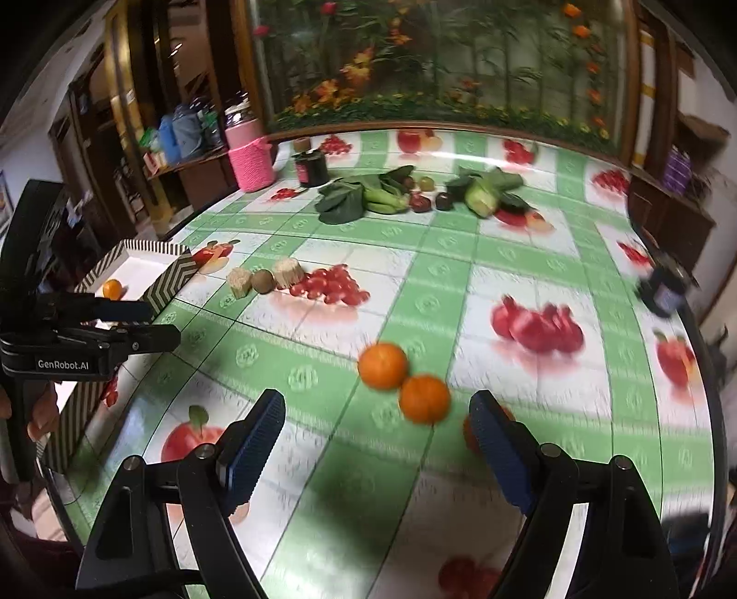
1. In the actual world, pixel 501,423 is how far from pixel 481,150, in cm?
Close to 51.2cm.
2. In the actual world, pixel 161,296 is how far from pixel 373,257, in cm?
Close to 25.5cm.
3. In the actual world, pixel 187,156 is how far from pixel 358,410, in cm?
Close to 178.8cm.
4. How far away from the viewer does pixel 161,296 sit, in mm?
263mm.
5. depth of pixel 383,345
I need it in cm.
Around 18.2cm.
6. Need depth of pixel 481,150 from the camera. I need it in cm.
Around 43.3cm.
